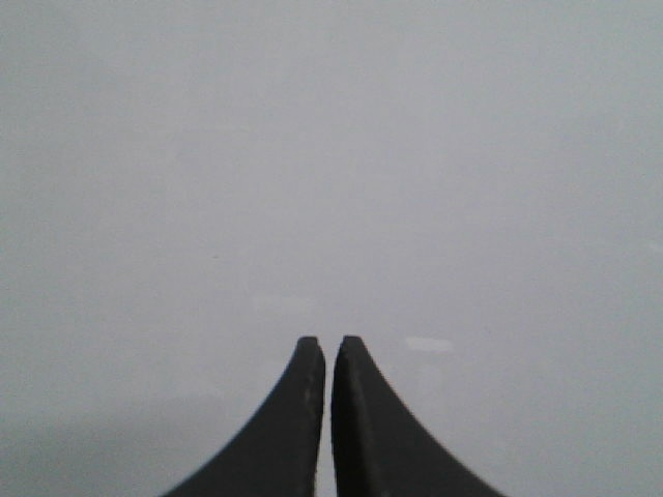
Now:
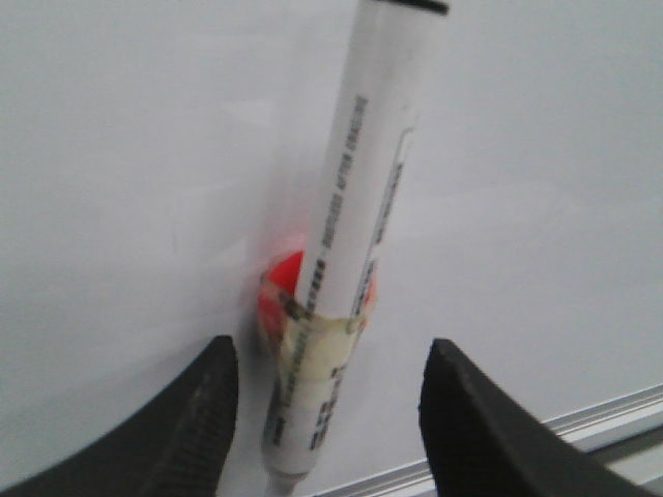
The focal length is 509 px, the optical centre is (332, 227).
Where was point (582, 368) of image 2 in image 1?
out of view
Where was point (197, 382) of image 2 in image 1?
on the gripper
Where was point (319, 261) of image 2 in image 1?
out of view
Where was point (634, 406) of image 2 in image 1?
out of view
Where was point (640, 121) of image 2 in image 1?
out of view
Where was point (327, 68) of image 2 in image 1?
out of view
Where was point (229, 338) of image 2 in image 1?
on the gripper
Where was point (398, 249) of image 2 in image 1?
out of view
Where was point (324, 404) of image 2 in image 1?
out of view
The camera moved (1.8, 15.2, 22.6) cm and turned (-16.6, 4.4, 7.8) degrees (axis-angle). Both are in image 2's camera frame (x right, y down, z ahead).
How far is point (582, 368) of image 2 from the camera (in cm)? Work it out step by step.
Same point in image 1: out of view, so can't triangulate
Depth ≈ 18.6 cm
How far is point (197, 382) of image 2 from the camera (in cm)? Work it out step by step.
Same point in image 1: it moves with the camera, so can't triangulate
Depth ≈ 8.9 cm
